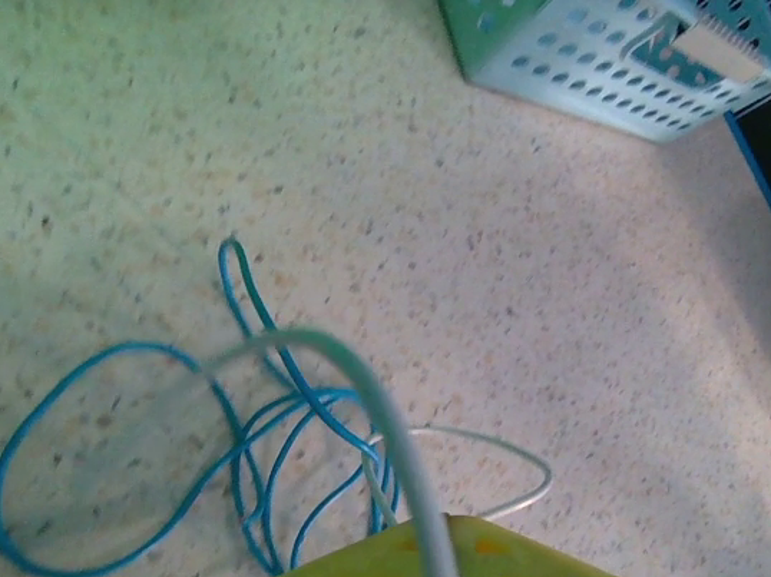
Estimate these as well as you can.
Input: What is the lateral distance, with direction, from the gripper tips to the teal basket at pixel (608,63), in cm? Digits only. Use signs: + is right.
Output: +7.3
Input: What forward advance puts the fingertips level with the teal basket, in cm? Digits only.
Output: 22.7
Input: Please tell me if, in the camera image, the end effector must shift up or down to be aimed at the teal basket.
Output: up
